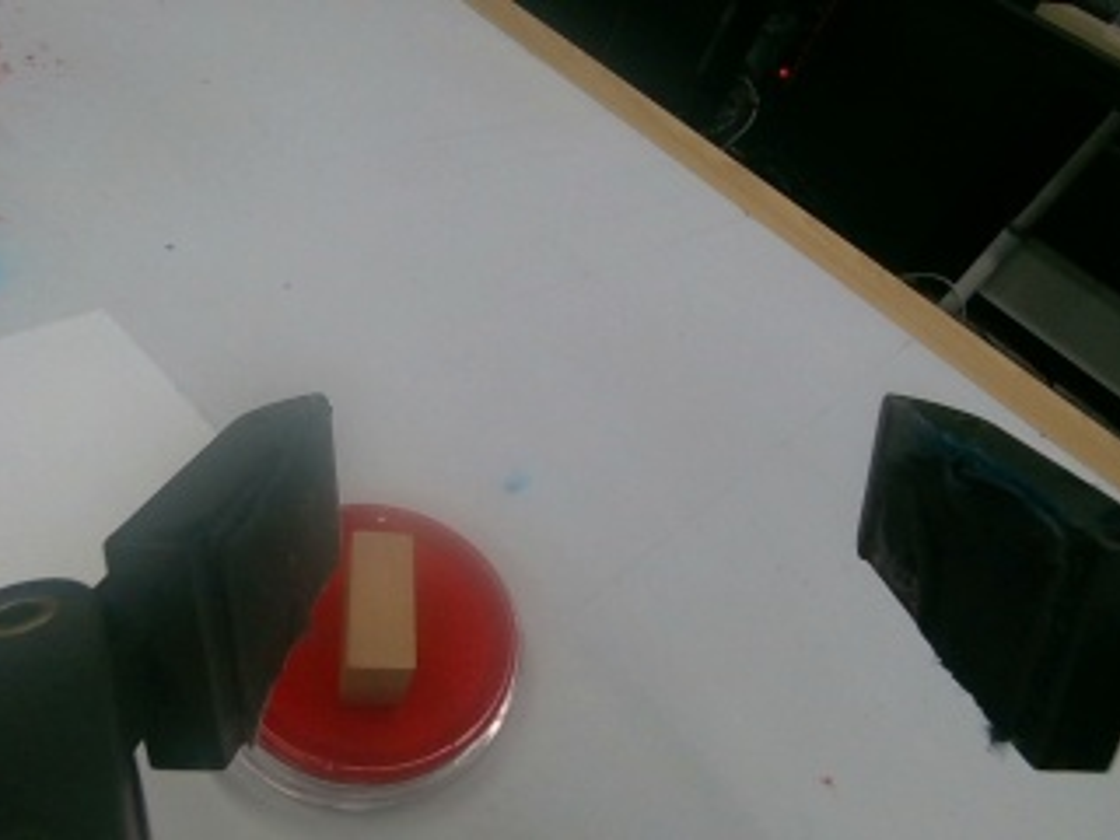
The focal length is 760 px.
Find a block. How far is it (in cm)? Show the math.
Position in the image: (376, 617)
Edges: (378, 533), (378, 701)
Size in the image = 701 − 533 = 168 px
Real size ≈ 3.8 cm
Depth = focal length × real size ÷ size in the image = 760 × 3.8 ÷ 168 = 17.2 cm
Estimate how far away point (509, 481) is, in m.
0.260
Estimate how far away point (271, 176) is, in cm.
33.6
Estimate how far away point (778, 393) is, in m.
0.344
